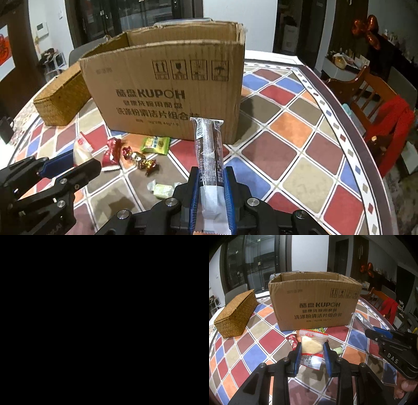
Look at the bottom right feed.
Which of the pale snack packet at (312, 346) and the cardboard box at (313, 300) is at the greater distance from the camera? The cardboard box.
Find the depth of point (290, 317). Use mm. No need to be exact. Somewhere near 205 millimetres.
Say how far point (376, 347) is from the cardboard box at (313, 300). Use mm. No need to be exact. Around 250 millimetres, point to point.
